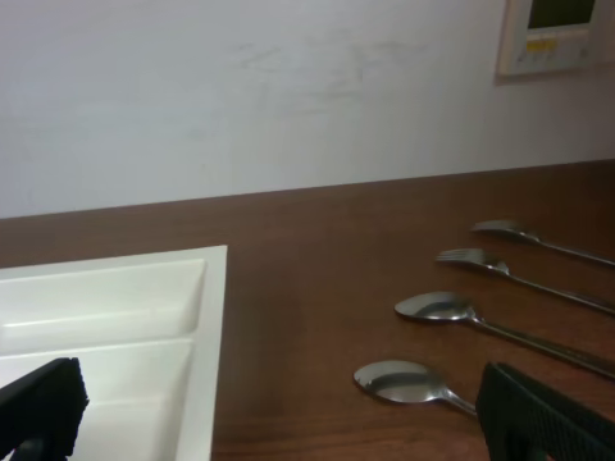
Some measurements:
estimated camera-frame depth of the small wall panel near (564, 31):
23.0 inches
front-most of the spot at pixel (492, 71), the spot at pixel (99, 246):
the spot at pixel (99, 246)
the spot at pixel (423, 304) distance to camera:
15.2 inches
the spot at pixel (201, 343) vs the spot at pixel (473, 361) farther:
the spot at pixel (473, 361)
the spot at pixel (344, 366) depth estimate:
13.0 inches
